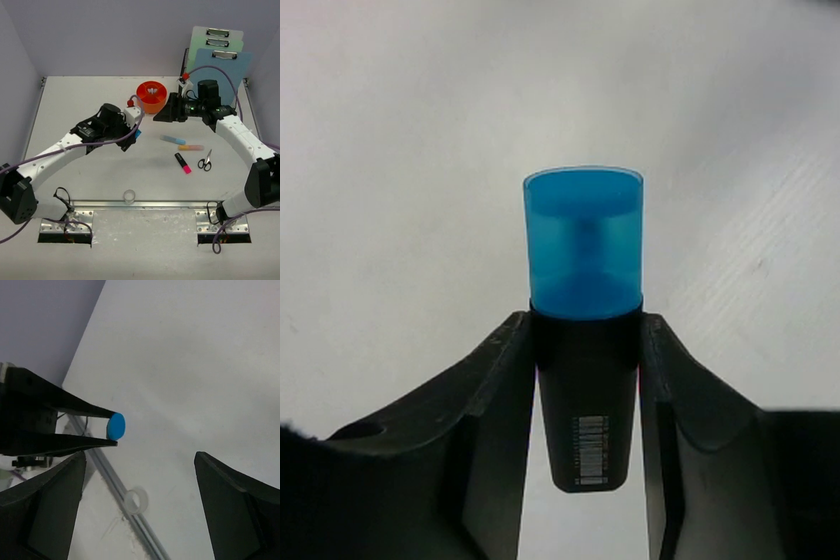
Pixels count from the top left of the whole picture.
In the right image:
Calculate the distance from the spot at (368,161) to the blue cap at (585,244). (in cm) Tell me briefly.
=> Straight-line distance, the spot at (368,161) to the blue cap at (585,244): 21.4 cm.
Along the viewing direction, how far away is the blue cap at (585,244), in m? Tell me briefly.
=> Measured from the camera, the blue cap at (585,244) is 0.114 m away.
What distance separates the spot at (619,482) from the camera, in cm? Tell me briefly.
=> Relative to the camera, the spot at (619,482) sits at a depth of 15.9 cm.
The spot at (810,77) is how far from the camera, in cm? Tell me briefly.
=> From the lens, the spot at (810,77) is about 28.6 cm away.
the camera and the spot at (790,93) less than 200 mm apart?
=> No.
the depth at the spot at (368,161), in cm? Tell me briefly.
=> The estimated depth of the spot at (368,161) from the camera is 29.3 cm.
